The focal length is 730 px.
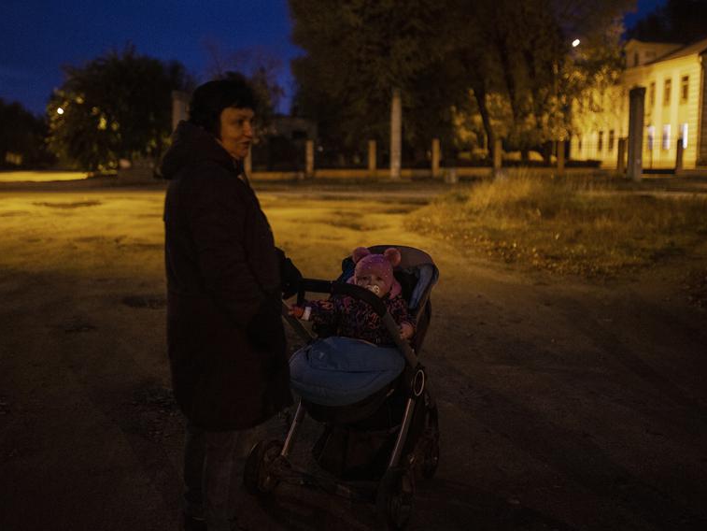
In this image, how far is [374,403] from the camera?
3226mm

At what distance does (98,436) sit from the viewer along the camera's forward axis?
169 inches

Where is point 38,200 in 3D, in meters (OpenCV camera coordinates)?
(-9.43, -1.95, 21.54)

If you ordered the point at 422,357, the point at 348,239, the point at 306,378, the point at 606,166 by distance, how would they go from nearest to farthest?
the point at 306,378 < the point at 422,357 < the point at 348,239 < the point at 606,166

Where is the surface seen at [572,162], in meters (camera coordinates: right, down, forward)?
(11.60, -5.48, 38.96)

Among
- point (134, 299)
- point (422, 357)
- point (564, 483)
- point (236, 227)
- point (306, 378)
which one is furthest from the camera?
point (134, 299)

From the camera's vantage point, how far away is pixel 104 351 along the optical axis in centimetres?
597

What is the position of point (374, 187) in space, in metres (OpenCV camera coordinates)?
(0.87, -3.15, 29.43)

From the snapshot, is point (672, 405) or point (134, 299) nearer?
point (672, 405)

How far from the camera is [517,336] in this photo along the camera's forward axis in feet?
22.3

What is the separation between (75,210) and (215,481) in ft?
55.6

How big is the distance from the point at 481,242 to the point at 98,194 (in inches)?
643

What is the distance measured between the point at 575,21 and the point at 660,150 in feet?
44.8

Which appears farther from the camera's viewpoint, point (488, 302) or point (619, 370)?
point (488, 302)

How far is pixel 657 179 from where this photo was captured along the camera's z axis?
1173 inches

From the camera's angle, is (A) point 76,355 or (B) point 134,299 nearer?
(A) point 76,355

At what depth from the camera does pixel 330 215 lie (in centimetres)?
1727

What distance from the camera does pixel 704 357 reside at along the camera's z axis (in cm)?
617

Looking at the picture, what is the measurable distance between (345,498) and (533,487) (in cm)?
100

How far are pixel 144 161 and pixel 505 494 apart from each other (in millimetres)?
32332

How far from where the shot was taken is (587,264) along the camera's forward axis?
10.1 meters

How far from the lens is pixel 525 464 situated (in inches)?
158

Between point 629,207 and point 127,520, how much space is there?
1354cm
